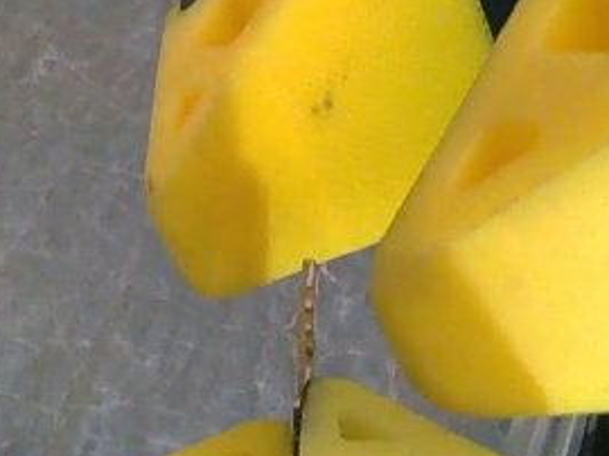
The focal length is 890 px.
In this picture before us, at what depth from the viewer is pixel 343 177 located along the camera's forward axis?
0.109 meters

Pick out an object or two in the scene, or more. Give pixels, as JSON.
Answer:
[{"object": "key", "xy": [310, 332]}]

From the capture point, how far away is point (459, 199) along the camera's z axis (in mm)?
64

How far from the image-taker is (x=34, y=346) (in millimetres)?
402

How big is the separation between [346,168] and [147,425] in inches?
12.95

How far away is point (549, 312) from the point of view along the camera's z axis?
0.064 m

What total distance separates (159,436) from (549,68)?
1.230ft

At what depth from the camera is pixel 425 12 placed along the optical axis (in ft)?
0.377

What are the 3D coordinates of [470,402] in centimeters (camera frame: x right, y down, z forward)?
(1.2, 1.3, 6.9)

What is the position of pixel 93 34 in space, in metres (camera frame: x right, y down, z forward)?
(-0.119, -0.109, 0.490)

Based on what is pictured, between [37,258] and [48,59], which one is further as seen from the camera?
[48,59]

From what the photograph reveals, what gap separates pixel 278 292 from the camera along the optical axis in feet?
1.583

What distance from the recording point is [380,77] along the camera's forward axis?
11.1 cm

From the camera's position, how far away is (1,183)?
425 mm

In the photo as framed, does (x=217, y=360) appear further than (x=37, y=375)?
Yes

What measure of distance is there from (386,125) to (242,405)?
348mm

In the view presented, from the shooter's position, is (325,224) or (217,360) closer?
(325,224)
